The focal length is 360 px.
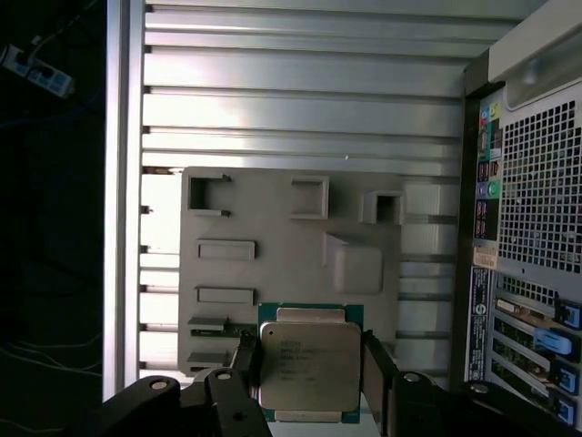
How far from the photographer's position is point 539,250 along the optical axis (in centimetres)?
25.5

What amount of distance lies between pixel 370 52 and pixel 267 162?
5.88 inches

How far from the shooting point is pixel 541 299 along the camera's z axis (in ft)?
0.853

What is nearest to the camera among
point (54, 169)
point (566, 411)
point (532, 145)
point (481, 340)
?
point (566, 411)

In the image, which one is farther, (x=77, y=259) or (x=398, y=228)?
(x=77, y=259)

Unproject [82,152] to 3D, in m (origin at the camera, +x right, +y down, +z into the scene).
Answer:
(-0.678, -0.238, 1.171)

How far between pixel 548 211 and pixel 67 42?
55.55 inches

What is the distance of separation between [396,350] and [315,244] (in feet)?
0.450

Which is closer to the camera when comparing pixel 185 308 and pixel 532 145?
pixel 532 145

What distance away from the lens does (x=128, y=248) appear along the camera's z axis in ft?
1.185

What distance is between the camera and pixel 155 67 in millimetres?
354

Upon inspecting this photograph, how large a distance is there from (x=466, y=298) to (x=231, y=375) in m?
0.306

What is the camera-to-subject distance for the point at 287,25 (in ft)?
1.162

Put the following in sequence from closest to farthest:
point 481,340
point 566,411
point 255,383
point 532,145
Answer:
point 255,383, point 566,411, point 532,145, point 481,340

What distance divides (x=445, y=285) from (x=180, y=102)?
32.3 centimetres

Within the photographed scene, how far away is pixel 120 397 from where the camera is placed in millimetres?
92

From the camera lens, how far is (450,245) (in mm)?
363

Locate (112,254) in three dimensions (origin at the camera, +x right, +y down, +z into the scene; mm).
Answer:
(-178, 29, 360)

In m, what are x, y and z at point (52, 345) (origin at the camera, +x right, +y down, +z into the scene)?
(-0.812, 0.412, 1.221)

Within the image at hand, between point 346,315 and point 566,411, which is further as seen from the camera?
point 566,411

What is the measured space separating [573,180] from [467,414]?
0.660 ft

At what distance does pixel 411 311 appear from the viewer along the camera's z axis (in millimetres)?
365

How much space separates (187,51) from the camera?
0.354 m
